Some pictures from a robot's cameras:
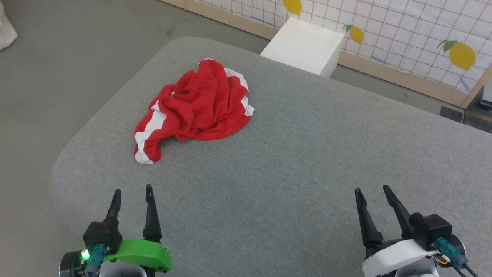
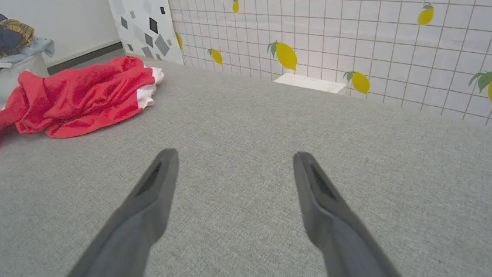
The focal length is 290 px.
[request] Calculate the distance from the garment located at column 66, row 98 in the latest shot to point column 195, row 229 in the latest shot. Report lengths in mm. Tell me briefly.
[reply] Looks like 255 mm.
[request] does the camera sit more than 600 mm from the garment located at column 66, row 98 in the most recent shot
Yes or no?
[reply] no
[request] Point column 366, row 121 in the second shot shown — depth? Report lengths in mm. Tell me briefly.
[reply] Depth: 330 mm.
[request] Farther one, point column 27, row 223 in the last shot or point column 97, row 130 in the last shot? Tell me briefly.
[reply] That's point column 97, row 130 in the last shot.
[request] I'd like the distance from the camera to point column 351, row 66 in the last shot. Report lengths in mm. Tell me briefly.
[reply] Looks like 809 mm.
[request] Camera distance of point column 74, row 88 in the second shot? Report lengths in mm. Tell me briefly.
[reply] Approximately 362 mm.
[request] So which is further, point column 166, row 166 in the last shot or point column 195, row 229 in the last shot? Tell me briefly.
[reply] Point column 195, row 229 in the last shot sits farther back.
